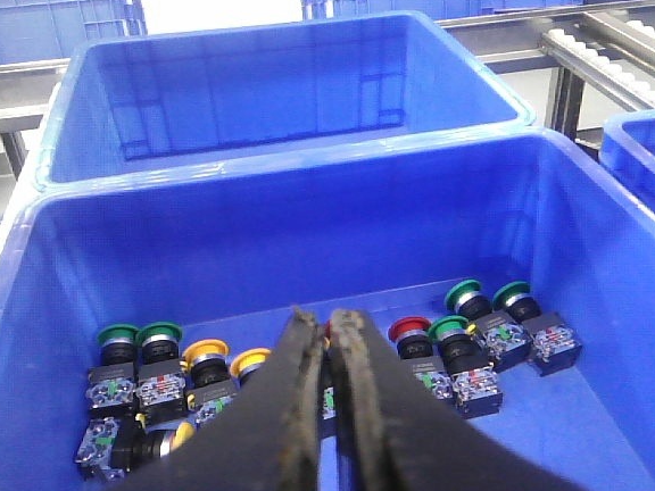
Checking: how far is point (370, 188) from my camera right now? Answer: about 0.458 meters
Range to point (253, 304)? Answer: about 0.510 meters
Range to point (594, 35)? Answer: about 1.064 meters
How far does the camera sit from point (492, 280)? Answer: about 0.546 meters
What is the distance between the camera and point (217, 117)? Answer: about 0.709 meters
